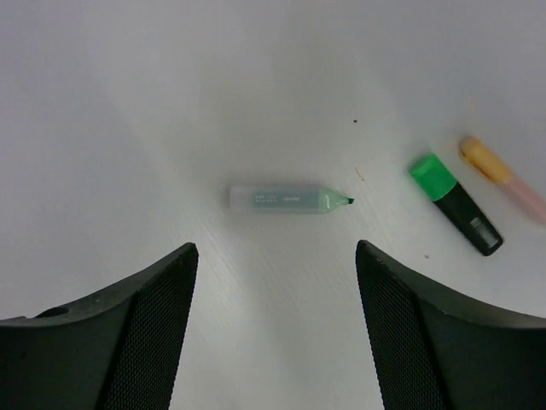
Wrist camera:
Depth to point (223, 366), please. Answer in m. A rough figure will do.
Close to 0.30 m.

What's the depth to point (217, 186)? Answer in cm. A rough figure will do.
I'd say 28 cm.

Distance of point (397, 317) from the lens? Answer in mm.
About 97 mm from the camera.

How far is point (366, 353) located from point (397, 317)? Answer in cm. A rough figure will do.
Best guess: 24 cm.

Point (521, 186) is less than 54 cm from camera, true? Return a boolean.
True

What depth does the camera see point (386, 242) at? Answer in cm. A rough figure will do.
Its depth is about 30 cm.

